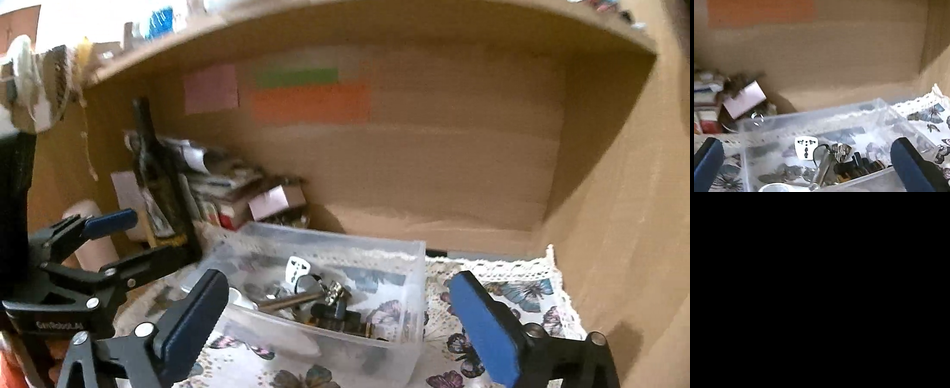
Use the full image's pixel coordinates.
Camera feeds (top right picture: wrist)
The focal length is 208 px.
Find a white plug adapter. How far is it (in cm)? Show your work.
Location: (806, 147)
Edge pixels: (794, 148), (815, 148)
Span in the image = 815 - 794 = 21 px
True span ≈ 3.2 cm
Distance = focal length × true span / span in the image = 208 × 3.2 / 21 = 31.7 cm
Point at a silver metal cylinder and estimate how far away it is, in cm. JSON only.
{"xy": [825, 169], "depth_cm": 28.7}
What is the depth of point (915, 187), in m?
0.076
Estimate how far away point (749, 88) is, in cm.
34.9
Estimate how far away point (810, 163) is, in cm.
32.3
